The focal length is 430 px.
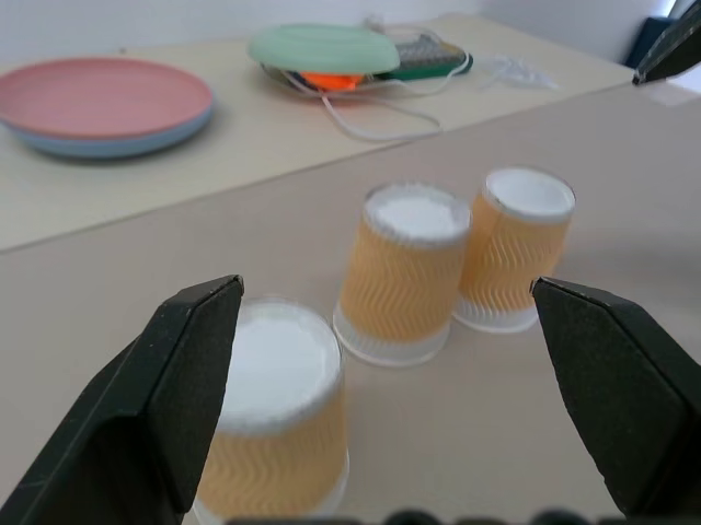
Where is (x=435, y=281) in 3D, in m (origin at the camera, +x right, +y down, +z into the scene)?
(0.042, 0.009, 0.216)

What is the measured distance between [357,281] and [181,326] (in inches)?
6.29

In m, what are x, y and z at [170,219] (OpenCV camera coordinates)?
(-0.134, -0.033, 0.324)

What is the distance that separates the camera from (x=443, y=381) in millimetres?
238

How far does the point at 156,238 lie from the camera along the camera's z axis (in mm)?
305

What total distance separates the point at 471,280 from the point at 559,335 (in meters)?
0.169

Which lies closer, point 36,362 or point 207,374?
point 207,374

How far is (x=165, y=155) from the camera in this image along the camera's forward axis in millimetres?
390

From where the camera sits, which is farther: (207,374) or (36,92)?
(36,92)

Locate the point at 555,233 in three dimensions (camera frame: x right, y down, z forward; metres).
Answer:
(0.112, -0.016, 0.233)

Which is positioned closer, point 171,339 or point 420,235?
point 171,339

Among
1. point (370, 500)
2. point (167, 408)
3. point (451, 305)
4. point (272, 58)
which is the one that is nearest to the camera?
point (167, 408)

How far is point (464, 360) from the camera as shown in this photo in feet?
0.819

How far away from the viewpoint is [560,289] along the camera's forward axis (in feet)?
0.298

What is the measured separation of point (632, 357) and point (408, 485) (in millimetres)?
153

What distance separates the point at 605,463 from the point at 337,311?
0.620 feet

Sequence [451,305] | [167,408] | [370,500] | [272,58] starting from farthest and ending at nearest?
[272,58]
[451,305]
[370,500]
[167,408]

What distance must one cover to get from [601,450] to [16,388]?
0.250 meters

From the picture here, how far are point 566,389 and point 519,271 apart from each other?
16.6 cm

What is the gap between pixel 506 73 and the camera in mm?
651

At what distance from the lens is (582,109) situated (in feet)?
1.877

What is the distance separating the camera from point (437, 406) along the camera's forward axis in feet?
0.741

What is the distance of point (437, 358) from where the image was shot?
0.249m
